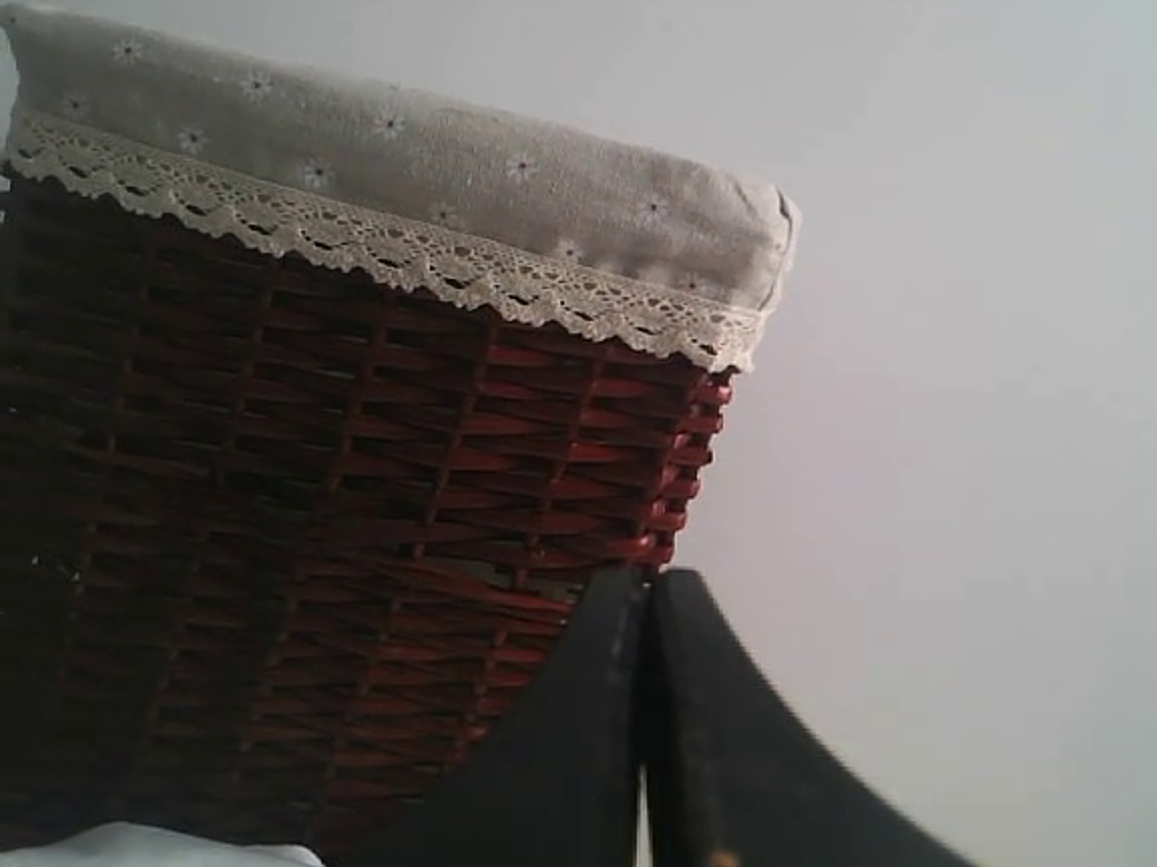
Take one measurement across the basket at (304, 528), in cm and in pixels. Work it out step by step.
Real size ≈ 29.5 cm
Edges: (382, 821), (400, 90)
Size in pixels = √((400 - 382)² + (821 - 90)²) = 731 px
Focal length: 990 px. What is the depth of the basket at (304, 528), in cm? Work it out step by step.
Depth = focal length · real size / size in pixels = 990 · 29.5 / 731 = 40.0 cm
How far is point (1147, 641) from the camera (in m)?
0.679
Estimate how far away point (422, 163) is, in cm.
36.1
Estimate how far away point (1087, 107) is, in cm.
62.3
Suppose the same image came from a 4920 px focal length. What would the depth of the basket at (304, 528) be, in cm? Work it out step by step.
Depth = focal length · real size / size in pixels = 4920 · 29.5 / 731 = 198.5 cm
